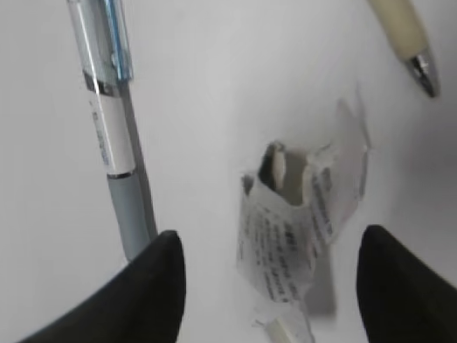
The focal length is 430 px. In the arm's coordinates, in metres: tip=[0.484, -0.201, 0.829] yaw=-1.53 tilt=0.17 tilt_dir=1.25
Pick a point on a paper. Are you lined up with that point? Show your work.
Paper: at (293, 233)
Where the gripper would land: (276, 241)
Gap right in the image ≈ 0.005 m
Gap up in the image ≈ 0.005 m
Image right, in the arm's axes = (cos(yaw), sin(yaw)) = (cos(-1.53), sin(-1.53)) = (0.041, -0.999)
Image up, in the arm's axes = (-sin(yaw), cos(yaw)) = (0.999, 0.041)
Move = gap right × image right + gap up × image up = 0.005 × (0.041, -0.999) + 0.005 × (0.999, 0.041) = (0.005, -0.005) m
Goal = tip + move = (0.484, -0.201) + (0.005, -0.005) = (0.489, -0.206) m
Length of the move = √(0.005² + (-0.005)²) = 0.007 m
Lined up (within 0.02 m)? 0.007 < 0.02, so yes
